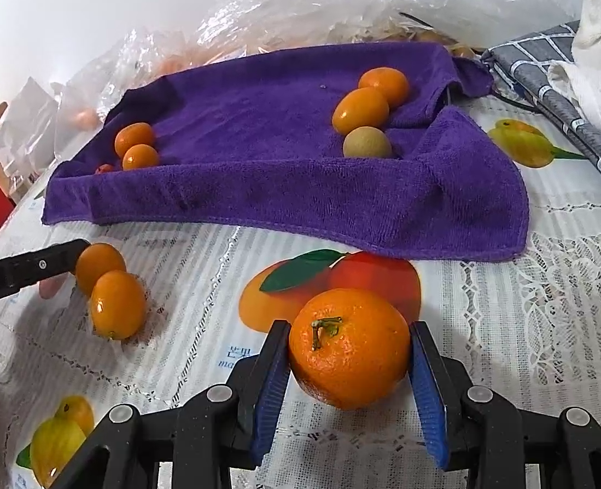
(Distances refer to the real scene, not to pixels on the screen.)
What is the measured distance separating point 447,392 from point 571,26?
1.213ft

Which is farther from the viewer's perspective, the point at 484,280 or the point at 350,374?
the point at 484,280

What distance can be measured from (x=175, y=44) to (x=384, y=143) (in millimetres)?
377

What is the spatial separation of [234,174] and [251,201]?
0.055ft

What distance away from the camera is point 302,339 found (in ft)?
0.329

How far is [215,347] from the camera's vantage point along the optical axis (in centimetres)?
14.5

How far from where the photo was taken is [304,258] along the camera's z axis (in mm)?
166

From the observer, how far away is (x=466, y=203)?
0.134 metres

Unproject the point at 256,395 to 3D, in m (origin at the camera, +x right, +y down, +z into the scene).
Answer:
(-0.012, 0.038, 0.079)

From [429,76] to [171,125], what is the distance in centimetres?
25.9

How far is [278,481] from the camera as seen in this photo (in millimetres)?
100

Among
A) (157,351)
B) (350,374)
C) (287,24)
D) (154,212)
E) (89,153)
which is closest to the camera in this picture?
(350,374)

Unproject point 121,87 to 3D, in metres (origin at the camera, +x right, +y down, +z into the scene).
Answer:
(-0.254, -0.210, 0.381)

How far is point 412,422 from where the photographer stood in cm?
10.3

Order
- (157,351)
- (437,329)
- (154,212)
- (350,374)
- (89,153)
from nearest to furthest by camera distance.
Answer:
(350,374) < (437,329) < (157,351) < (154,212) < (89,153)

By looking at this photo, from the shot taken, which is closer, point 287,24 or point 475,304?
point 475,304

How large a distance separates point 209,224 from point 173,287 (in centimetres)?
4.7

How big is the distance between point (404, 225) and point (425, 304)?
0.036m

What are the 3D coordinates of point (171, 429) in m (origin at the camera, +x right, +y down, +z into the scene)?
(-0.034, 0.046, 0.072)

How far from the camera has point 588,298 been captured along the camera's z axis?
0.355 feet

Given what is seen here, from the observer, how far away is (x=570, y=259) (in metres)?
0.123

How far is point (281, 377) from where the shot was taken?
0.097 metres
